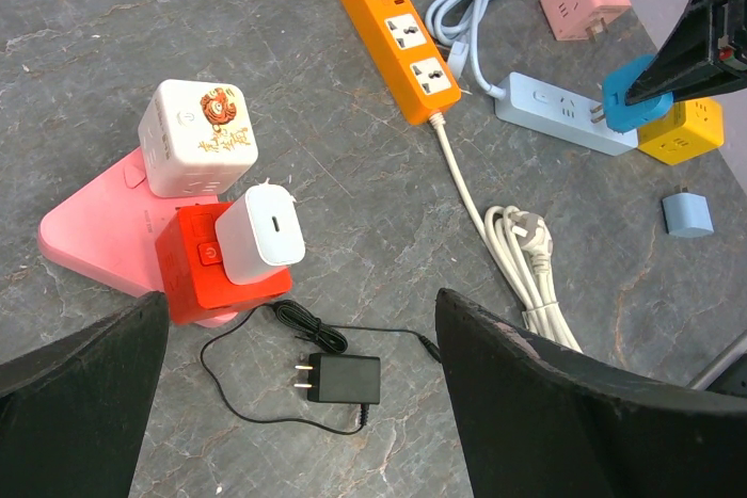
Q: Taking the top-left corner as the origin, which would have the maximum y pixel coordinate, the yellow cube at (677, 138) or the black adapter?
a. the black adapter b. the yellow cube
A: a
Q: Dragging a cursor across the photo from the right edge to the left edge, which would it pass first, the white power strip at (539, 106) or the black adapter?
a. the white power strip b. the black adapter
A: a
Q: Suppose something hits the blue plug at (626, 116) on the side opposite the black adapter. Does the blue plug move left or right in the image?
a. left b. right
A: a
Q: If some code reports x(the white power strip) < x(the pale blue block at (686, 212)) for this photo, which way across the image, left or right, does its x-axis run?
a. left b. right
A: b
Q: To lose sight of the pale blue block at (686, 212) as quickly as possible by panning, which way should the camera go, left or right?
a. right b. left
A: b
Q: If pixels are streamed from the bottom row upward, does the black adapter arrive before the blue plug?
a. yes b. no
A: a
